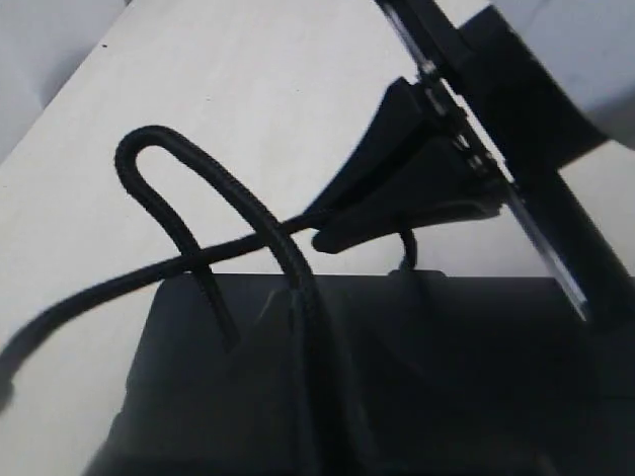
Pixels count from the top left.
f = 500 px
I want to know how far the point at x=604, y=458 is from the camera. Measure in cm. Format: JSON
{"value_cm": 19.2}

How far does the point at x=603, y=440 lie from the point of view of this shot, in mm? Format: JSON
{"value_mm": 195}

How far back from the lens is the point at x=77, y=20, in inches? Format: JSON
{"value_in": 21.7}

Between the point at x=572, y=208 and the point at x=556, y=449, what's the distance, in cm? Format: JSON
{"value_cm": 9.5}

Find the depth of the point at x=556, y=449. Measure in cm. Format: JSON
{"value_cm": 19.6}

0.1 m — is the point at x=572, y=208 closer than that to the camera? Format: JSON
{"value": false}

